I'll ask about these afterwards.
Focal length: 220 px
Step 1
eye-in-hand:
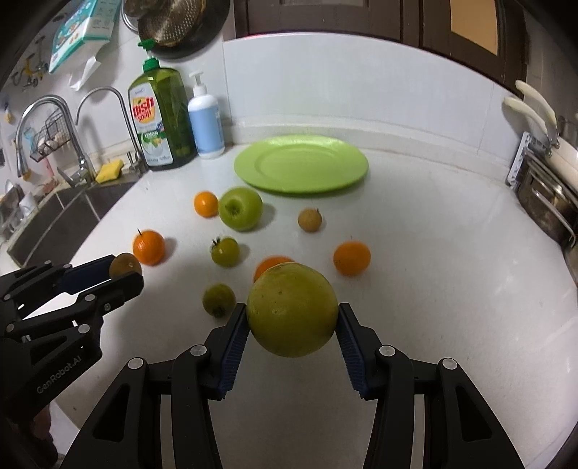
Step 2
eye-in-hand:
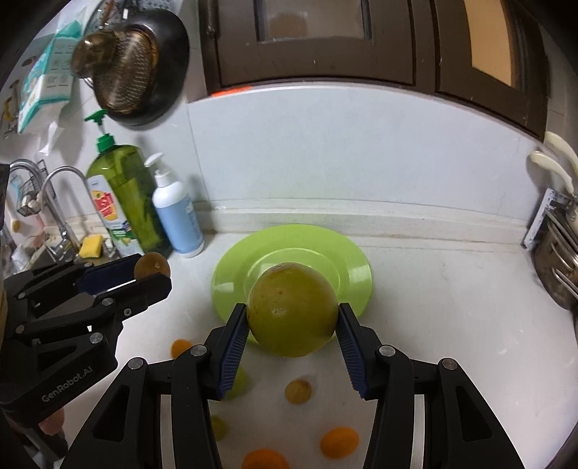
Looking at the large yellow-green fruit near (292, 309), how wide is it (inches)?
1.8
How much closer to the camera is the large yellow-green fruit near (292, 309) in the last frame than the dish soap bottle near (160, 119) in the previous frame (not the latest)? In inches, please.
8.4
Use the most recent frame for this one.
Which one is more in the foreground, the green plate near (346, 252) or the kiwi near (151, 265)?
kiwi
